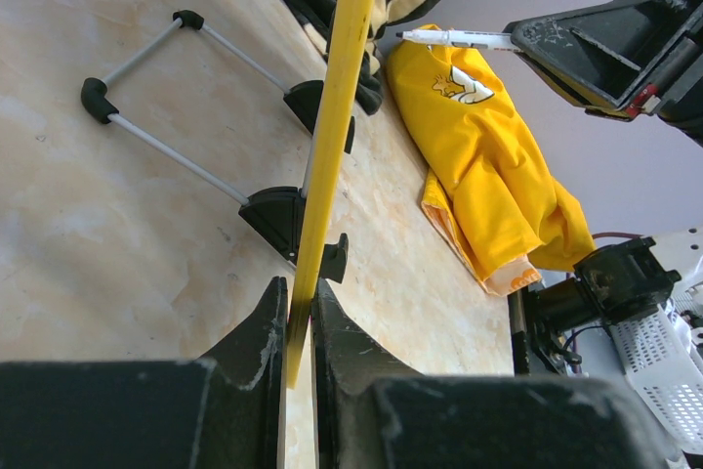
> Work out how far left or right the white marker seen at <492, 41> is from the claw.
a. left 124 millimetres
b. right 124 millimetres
b.
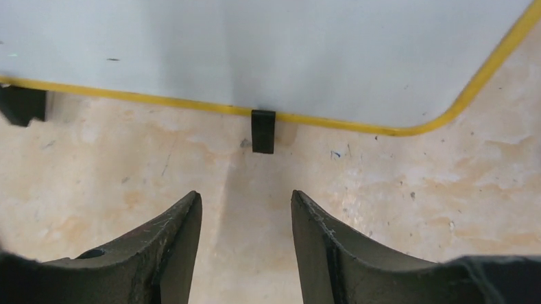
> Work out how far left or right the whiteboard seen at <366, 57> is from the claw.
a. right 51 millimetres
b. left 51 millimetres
a.
